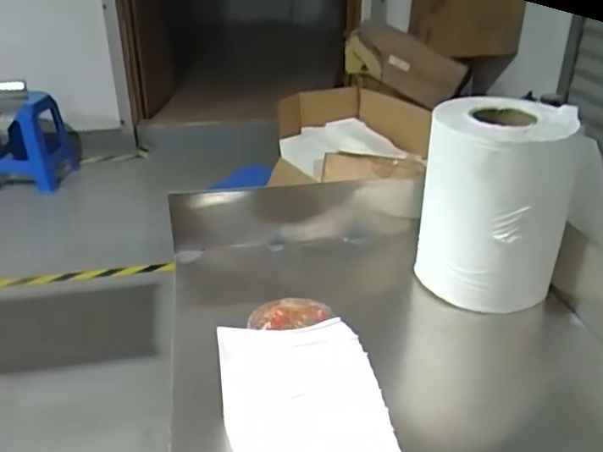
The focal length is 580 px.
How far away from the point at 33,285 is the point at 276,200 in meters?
2.004

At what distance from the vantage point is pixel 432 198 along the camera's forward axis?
0.774 m

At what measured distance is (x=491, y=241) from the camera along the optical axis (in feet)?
2.275

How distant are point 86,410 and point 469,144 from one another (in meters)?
1.426

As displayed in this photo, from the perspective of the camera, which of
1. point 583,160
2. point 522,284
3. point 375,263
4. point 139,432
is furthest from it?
point 139,432

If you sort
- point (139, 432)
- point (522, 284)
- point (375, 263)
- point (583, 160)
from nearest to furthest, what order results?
point (583, 160)
point (522, 284)
point (375, 263)
point (139, 432)

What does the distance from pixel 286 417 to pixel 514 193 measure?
39.3 cm

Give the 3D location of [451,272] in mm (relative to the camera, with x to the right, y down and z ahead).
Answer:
(186, 58, 724)

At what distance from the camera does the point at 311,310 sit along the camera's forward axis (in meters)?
0.592

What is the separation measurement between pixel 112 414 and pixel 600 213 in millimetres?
1386

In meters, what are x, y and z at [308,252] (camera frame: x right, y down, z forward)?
(0.011, 0.042, 0.910)

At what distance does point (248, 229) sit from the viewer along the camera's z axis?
2.821ft

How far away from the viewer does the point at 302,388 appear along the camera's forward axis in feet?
1.530

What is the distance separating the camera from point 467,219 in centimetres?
70.7

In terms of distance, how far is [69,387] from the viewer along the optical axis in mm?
1767

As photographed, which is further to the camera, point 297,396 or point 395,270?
point 395,270

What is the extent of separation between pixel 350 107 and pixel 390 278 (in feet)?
6.621

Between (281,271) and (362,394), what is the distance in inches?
18.79

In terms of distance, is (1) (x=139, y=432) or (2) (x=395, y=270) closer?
(2) (x=395, y=270)

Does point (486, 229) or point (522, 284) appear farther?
point (522, 284)

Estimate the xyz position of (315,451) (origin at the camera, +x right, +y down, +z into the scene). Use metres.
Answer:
(0.010, 0.160, 0.415)

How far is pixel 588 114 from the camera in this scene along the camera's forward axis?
7.373ft

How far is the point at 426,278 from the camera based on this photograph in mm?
794
